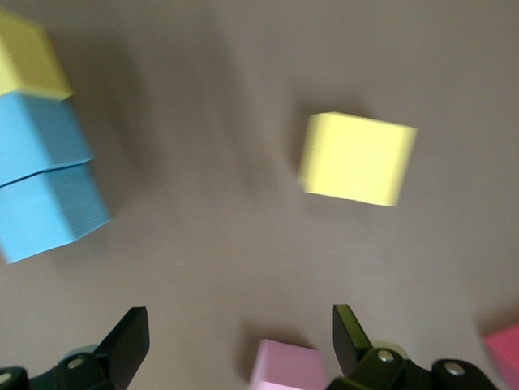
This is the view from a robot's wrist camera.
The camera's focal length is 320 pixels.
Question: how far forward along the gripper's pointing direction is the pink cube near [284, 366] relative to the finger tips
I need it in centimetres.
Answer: 11.7 centimetres.

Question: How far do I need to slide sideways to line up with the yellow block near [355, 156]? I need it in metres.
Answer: Right 0.081 metres.

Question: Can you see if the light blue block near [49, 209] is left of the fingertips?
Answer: Yes.

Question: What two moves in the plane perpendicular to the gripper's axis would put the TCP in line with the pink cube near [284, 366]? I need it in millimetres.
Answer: Right 33 millimetres; down 114 millimetres.

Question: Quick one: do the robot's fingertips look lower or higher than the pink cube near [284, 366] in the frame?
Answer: Higher.

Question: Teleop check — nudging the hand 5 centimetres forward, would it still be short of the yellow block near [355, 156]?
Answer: Yes.

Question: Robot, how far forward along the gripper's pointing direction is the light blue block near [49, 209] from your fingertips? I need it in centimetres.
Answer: 8.8 centimetres.

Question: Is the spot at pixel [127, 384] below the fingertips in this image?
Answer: Yes.

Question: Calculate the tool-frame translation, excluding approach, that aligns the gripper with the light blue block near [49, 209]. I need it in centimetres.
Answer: Left 15.5 centimetres; up 4.0 centimetres.

